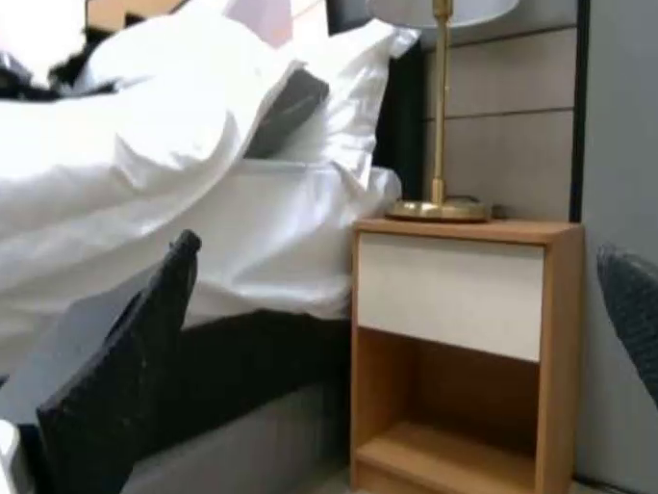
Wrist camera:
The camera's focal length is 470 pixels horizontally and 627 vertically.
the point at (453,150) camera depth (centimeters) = 112.1
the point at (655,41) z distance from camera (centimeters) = 84.8
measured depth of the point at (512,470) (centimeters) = 89.7
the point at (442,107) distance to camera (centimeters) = 96.4
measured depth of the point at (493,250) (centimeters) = 75.9
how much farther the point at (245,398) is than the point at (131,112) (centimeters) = 19.1
